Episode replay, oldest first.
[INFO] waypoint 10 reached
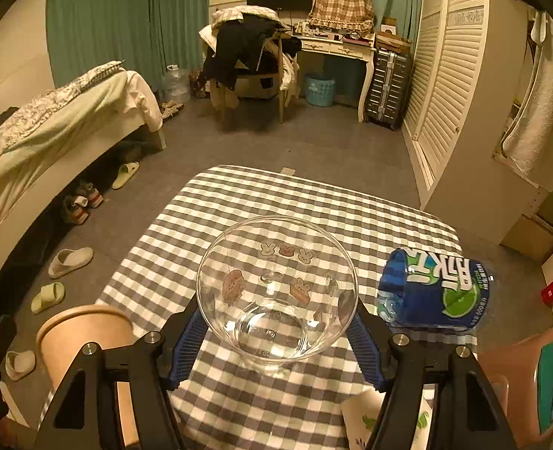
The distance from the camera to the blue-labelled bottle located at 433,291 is 13.3 cm.
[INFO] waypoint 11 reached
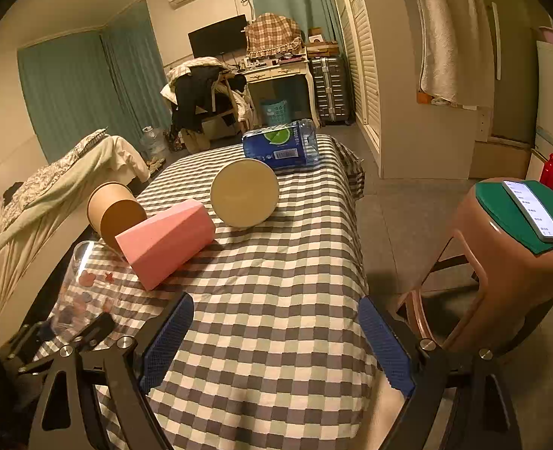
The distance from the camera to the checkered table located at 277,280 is 18.3 cm.
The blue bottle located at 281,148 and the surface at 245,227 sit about 14.0 cm from each other.
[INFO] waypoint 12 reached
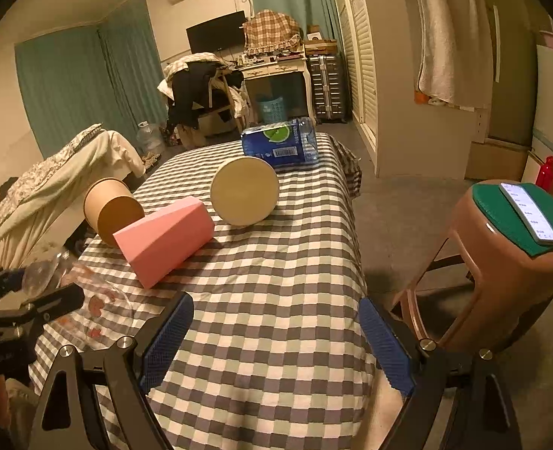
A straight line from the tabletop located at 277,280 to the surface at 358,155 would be 149.1 cm long.
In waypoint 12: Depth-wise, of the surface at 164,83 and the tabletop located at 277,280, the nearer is the tabletop located at 277,280.
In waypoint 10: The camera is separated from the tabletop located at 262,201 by 27.7 cm.
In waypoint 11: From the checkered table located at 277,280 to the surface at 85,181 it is 140.3 cm.
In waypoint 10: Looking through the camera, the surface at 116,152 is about 127.6 cm away.
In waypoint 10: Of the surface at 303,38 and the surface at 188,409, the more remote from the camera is the surface at 303,38.
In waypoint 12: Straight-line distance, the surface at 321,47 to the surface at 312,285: 221.4 cm.
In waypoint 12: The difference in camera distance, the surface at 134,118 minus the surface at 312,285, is 260.3 cm.
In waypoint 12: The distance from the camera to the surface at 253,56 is 189.6 cm.
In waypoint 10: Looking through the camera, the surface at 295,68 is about 143.7 cm away.
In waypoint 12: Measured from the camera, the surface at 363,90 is 147.1 cm away.
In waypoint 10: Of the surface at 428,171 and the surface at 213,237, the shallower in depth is the surface at 213,237.
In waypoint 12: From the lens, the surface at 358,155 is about 146.5 cm away.
